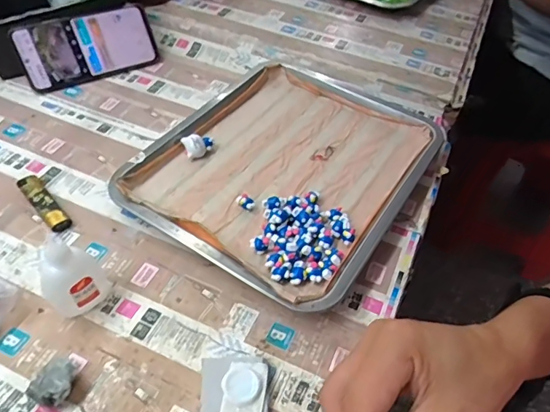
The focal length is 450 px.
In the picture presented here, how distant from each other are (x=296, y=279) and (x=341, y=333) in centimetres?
6.1

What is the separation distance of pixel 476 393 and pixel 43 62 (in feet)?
1.894

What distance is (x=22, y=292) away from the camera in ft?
1.305

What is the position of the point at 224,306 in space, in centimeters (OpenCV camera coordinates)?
(-4.4, 8.8, 39.9)

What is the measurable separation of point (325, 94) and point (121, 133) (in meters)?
0.255

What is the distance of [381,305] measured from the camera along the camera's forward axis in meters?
0.403

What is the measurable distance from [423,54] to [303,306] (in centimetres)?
41.4

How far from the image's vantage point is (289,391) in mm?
352

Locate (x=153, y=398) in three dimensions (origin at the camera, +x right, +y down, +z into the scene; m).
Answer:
(-0.091, 0.145, 0.346)

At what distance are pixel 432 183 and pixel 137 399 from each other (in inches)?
14.18

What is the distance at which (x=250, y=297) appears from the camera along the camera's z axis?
40.5cm

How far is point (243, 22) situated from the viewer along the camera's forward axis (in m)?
0.673

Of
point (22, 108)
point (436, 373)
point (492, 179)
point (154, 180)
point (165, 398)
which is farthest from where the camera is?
point (492, 179)

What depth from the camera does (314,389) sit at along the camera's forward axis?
1.156ft

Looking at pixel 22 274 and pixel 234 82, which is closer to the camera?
pixel 22 274

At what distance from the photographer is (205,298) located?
0.404 metres

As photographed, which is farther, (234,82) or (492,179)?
(492,179)

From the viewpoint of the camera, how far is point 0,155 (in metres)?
0.507

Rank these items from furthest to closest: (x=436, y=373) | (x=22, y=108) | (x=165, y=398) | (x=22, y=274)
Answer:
1. (x=22, y=108)
2. (x=22, y=274)
3. (x=165, y=398)
4. (x=436, y=373)

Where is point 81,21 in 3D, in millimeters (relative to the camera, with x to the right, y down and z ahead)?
(-239, -229, 575)

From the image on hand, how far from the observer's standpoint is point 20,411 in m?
0.337

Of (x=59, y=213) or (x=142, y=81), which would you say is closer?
(x=59, y=213)

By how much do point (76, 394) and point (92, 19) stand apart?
451 millimetres
